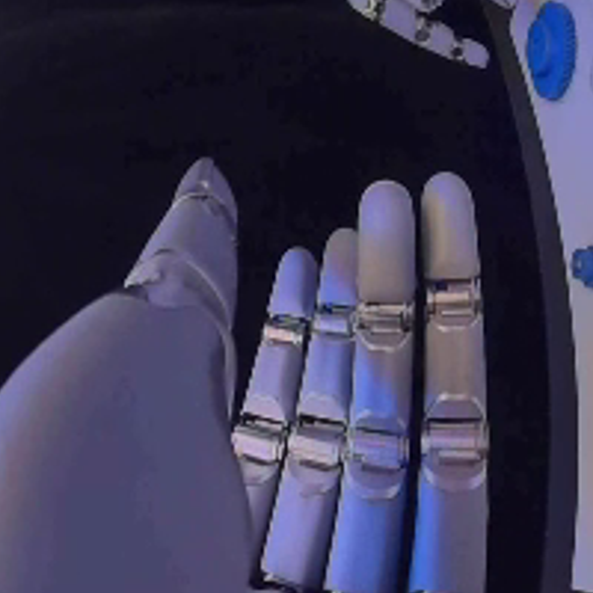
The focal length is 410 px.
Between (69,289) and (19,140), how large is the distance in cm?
41.2

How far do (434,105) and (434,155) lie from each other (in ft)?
0.320

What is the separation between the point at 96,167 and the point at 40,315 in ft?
0.883

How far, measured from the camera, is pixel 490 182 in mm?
656

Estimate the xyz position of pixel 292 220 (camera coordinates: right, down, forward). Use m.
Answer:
(-0.006, -0.097, 0.662)

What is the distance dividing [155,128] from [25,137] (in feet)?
1.181

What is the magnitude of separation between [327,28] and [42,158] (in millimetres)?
658

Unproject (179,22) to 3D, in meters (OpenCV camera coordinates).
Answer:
(-0.246, -0.527, 0.861)

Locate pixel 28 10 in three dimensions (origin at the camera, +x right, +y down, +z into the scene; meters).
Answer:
(-0.799, -0.780, 1.000)

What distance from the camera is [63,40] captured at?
904 mm

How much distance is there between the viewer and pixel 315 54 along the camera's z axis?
78.4cm

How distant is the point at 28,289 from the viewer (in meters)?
0.655

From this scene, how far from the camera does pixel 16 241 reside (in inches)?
27.34

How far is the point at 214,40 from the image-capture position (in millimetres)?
823

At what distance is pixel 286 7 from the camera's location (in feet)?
2.769

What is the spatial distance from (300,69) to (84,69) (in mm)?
525

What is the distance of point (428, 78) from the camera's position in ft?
2.454

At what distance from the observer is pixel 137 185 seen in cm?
71.0
